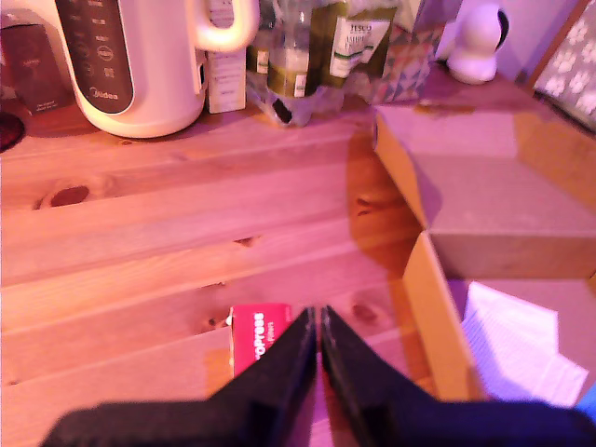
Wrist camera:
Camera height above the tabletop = 317 millimeters
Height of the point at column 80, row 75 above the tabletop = 86 millimeters
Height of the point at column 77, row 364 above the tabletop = 0 millimeters
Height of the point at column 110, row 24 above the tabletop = 145 millimeters
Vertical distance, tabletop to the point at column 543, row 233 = 63 millimeters
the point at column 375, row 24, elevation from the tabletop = 135 millimeters
